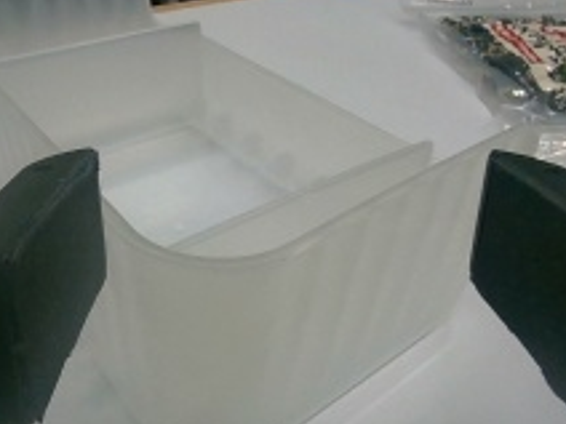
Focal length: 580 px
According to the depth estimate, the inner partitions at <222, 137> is 319 mm from the camera.
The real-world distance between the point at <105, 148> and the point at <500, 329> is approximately 211 mm.
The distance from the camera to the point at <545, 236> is 91 mm.
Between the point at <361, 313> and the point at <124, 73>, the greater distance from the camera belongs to the point at <124, 73>.
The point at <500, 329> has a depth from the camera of 229 mm.
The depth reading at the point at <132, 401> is 169 mm.
